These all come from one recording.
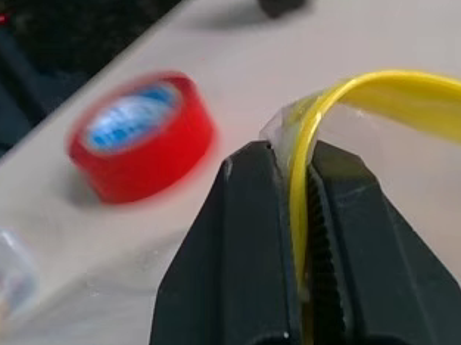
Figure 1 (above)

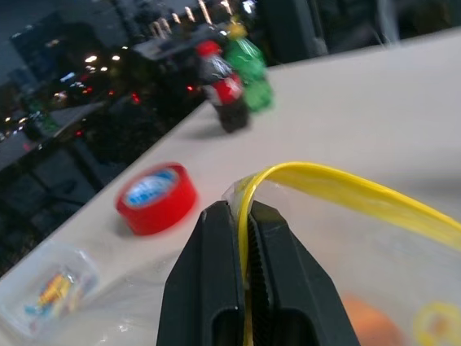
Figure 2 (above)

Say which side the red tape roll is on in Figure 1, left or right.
left
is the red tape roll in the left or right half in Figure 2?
left
